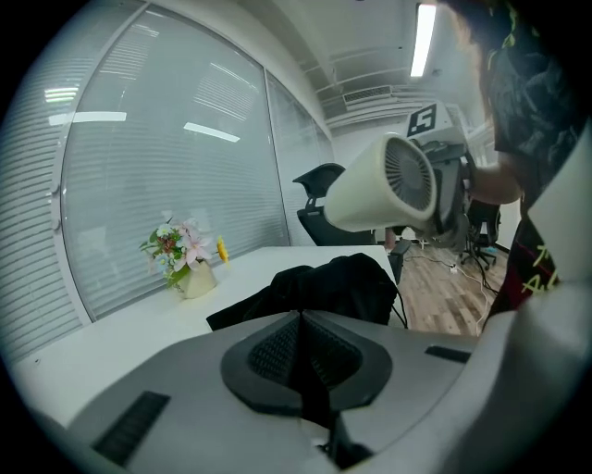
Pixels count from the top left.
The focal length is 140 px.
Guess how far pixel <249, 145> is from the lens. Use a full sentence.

In camera coordinates, pixel <249, 145> has a depth of 72.0 centimetres.

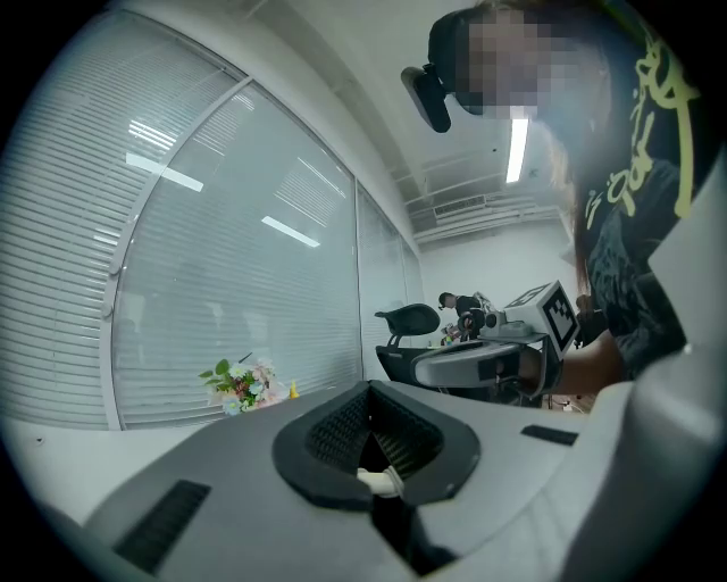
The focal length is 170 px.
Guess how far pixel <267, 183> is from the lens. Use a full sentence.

In camera coordinates, pixel <267, 183> has a depth of 62.3 centimetres.

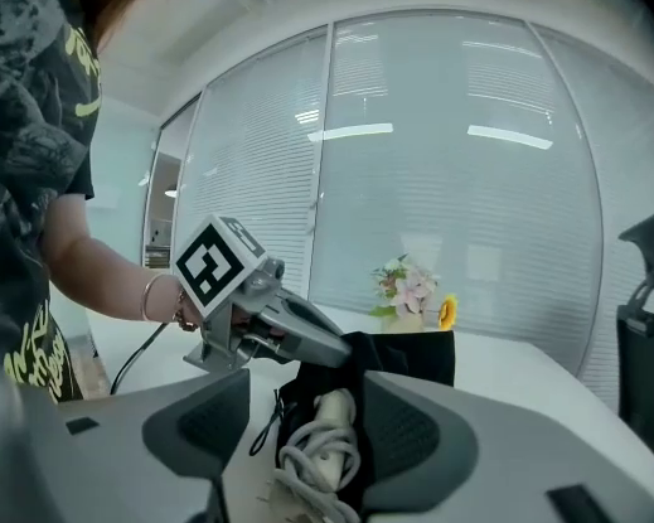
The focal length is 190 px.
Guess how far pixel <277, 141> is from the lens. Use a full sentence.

In camera coordinates, pixel <277, 141> has a depth of 80.8 centimetres.

